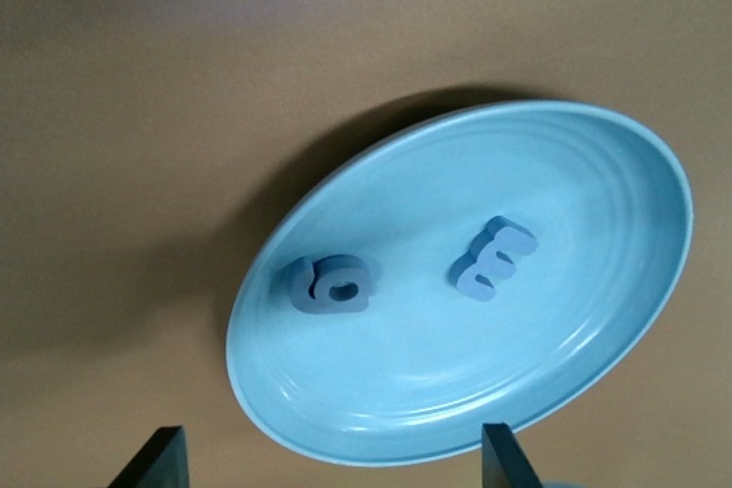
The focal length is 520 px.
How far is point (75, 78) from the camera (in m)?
0.142
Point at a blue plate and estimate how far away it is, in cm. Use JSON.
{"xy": [542, 351], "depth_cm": 26.1}
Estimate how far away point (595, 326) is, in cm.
25.4
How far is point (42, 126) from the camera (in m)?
0.147
